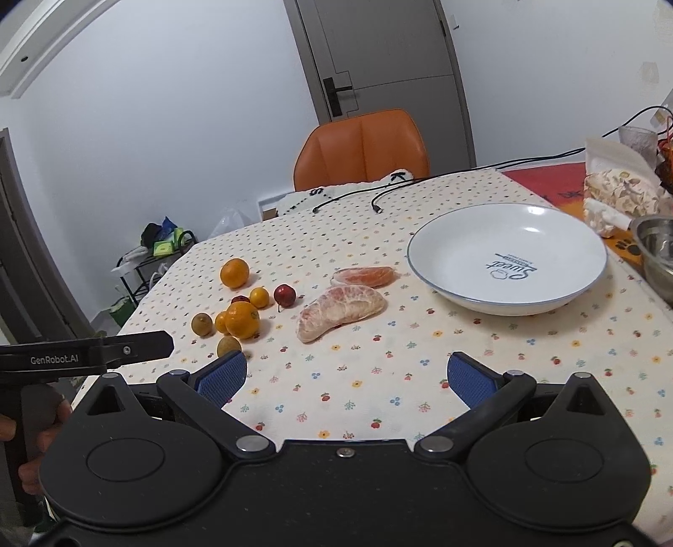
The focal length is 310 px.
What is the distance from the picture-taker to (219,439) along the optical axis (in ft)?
0.184

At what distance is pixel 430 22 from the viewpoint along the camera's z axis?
4.421 feet

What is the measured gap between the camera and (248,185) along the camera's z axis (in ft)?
6.023

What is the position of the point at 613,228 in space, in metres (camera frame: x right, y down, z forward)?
(0.336, -0.061, 0.286)

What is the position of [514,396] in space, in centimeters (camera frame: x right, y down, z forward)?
(4.6, 3.2, 7.3)

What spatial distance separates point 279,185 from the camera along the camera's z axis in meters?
1.847

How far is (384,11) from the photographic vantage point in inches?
51.86

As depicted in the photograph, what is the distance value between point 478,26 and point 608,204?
1355 millimetres

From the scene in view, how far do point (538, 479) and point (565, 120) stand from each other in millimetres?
1218

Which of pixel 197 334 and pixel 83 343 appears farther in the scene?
pixel 197 334

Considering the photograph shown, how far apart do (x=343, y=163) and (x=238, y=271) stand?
0.757m

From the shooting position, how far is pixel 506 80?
1.075 meters

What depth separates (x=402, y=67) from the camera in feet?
4.920

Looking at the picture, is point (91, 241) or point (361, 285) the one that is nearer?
point (361, 285)

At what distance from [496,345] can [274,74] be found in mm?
1848

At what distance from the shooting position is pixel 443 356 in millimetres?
236

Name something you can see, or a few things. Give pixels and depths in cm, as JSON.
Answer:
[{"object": "empty white plate", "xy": [463, 236], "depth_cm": 35.7}]

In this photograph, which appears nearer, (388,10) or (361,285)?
(361,285)
